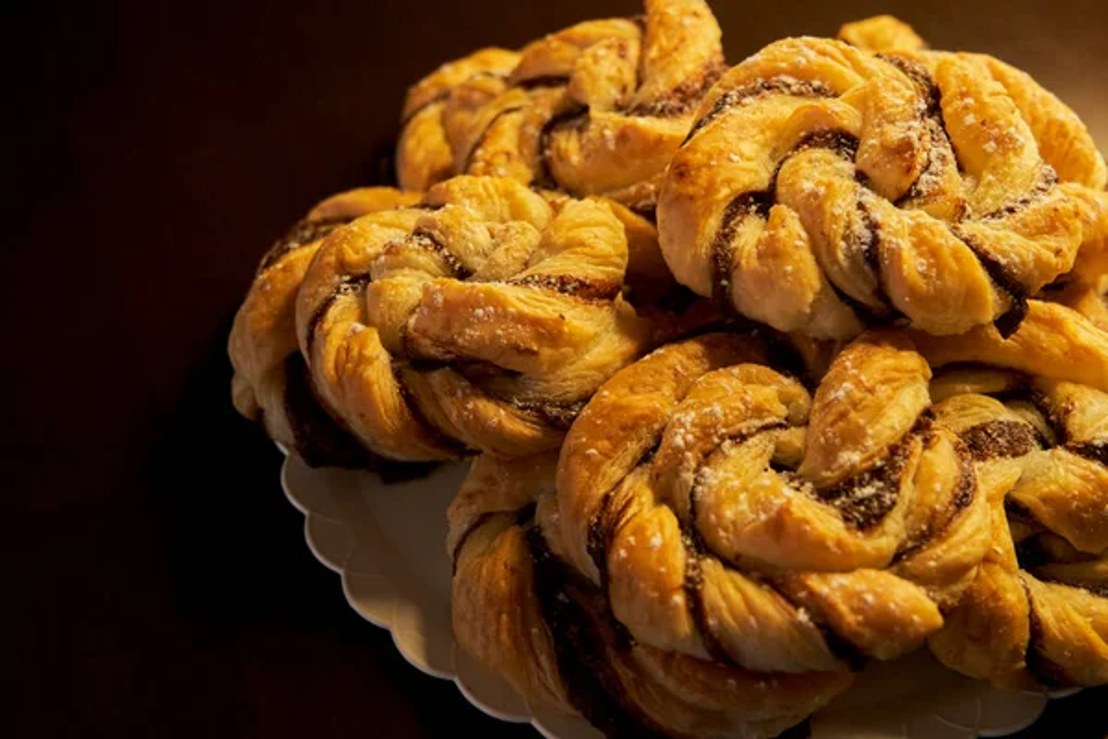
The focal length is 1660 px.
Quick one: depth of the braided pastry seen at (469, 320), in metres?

Roughly 0.400 m.

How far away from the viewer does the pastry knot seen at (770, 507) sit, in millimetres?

Roughly 358 mm.

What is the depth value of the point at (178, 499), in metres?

Roughly 0.492 m.

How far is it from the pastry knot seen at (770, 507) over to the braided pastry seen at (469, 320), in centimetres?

Roughly 9.0 cm.

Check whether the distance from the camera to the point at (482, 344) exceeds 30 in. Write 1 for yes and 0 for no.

0

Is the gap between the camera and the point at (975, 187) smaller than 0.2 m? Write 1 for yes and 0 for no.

0

